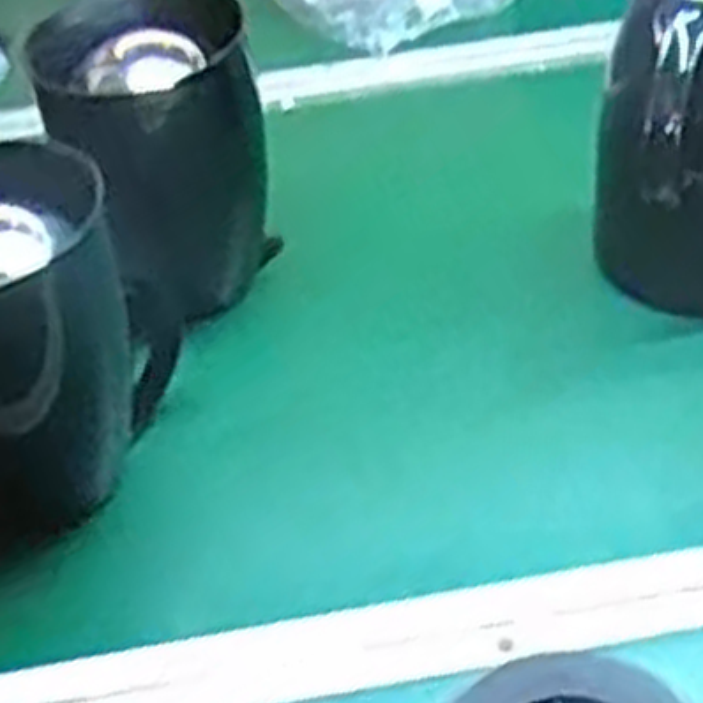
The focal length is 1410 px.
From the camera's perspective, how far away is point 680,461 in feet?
2.622

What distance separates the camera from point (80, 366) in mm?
750

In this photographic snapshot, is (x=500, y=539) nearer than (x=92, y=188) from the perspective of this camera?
No

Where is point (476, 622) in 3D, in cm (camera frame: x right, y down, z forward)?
(6.1, 13.2, 69.9)

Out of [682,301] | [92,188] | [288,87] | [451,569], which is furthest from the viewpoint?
[288,87]

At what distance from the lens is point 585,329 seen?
2.888 feet

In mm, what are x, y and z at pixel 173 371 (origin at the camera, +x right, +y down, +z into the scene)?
(-106, 12, 851)

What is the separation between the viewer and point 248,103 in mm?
826

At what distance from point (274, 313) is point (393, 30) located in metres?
0.326

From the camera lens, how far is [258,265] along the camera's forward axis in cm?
93.1

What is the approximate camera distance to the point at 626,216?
0.874 m

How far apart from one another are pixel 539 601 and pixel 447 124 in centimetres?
45.3

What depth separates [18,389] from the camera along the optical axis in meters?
0.753

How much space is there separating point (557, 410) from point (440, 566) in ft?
0.422

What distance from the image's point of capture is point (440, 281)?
0.938 metres

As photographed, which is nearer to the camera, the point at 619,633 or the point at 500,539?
the point at 619,633

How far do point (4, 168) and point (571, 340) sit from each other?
0.362 m

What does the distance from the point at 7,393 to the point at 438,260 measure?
32.2cm

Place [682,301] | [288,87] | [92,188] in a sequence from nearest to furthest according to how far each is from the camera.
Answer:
[92,188] → [682,301] → [288,87]

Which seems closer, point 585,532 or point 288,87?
point 585,532

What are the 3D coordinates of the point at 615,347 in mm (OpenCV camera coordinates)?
(163, -3, 866)

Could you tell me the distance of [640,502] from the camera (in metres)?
0.788

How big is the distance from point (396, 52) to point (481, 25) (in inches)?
3.32
